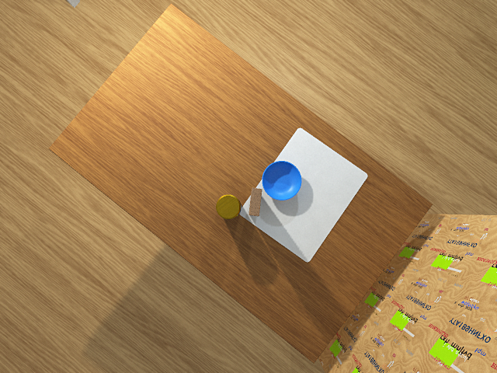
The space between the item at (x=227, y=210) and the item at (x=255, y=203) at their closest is 2.6 centimeters.
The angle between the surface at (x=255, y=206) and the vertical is 90 degrees.
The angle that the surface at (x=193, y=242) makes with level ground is 0 degrees.
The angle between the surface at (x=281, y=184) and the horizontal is 0 degrees.
